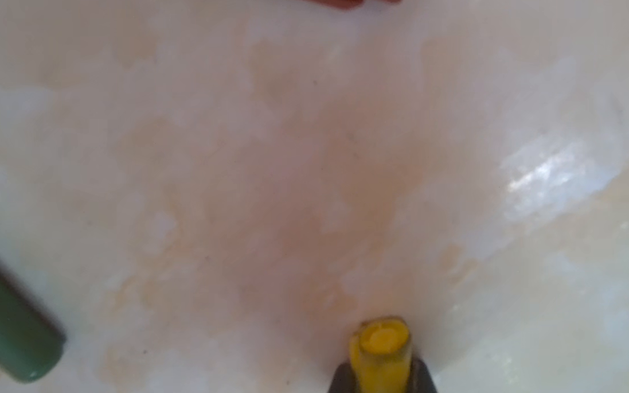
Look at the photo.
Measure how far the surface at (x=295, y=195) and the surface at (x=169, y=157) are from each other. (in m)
0.026m
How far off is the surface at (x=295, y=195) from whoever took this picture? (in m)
0.082m
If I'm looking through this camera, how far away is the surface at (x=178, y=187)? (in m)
0.087m
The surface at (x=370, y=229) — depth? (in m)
0.082m
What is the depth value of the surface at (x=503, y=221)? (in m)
0.075m
